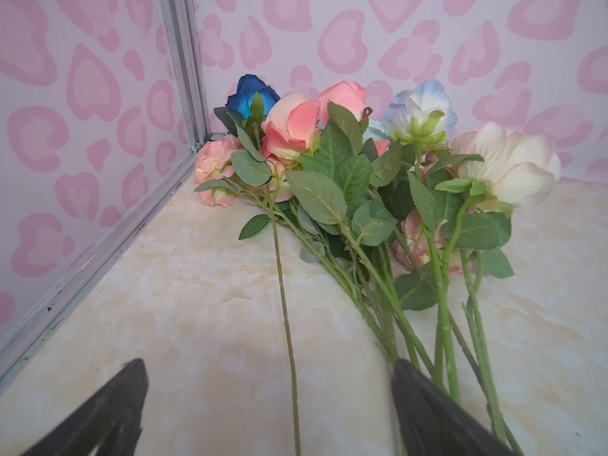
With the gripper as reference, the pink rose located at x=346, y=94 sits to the right.
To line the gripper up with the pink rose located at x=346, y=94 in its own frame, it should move 8.5 cm right and 8.5 cm up.
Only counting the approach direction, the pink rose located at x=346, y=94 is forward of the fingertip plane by 22.9 cm.
